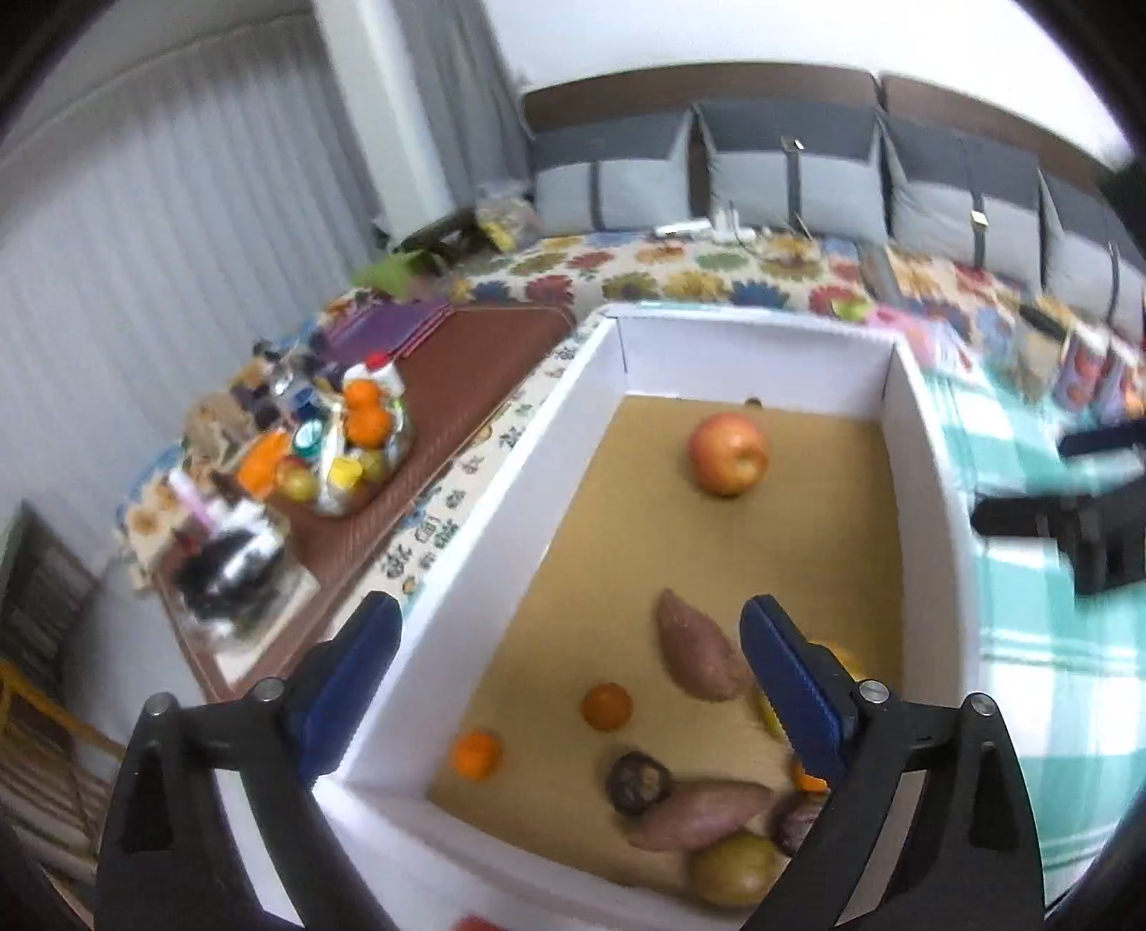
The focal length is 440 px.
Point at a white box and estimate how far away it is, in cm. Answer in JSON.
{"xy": [502, 502], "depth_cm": 28.7}
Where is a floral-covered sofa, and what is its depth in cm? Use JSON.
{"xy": [717, 266], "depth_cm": 91.8}
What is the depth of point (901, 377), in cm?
29.8
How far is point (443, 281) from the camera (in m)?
1.267
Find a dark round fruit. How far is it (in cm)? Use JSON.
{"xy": [639, 783], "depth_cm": 20.1}
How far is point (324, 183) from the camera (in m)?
2.085
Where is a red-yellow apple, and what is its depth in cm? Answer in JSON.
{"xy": [729, 453], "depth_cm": 32.2}
